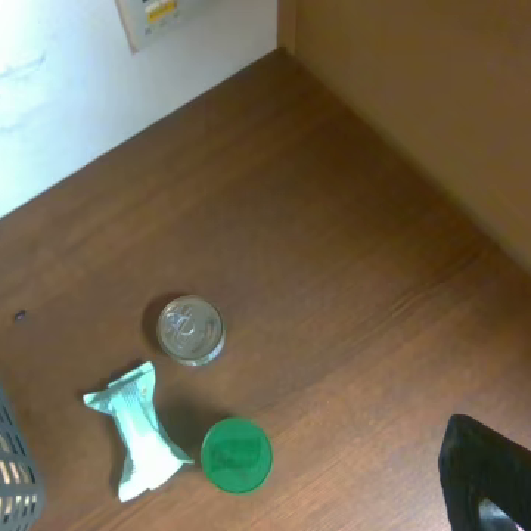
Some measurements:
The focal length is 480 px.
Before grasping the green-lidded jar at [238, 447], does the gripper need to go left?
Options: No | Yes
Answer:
No
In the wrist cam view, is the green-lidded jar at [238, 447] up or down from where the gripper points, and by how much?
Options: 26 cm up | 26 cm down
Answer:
26 cm down
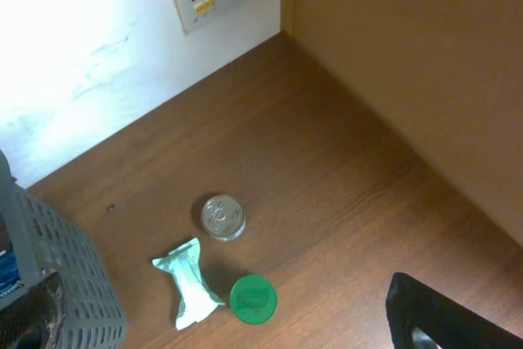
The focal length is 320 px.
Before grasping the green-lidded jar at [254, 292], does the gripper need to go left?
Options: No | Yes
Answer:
No
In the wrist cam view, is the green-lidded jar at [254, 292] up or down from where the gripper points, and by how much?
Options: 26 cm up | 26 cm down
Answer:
26 cm down
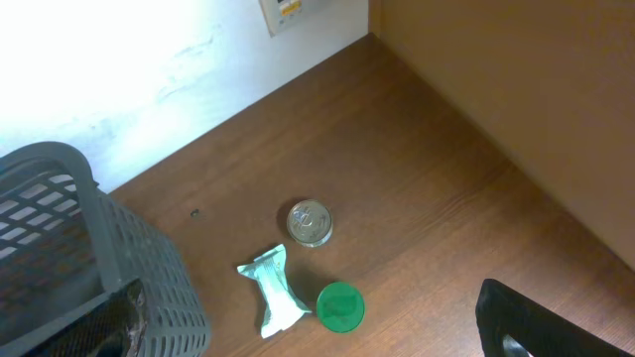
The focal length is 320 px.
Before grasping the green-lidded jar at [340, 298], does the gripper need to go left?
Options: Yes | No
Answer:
No
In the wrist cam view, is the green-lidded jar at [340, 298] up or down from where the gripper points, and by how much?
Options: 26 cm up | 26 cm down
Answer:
26 cm down
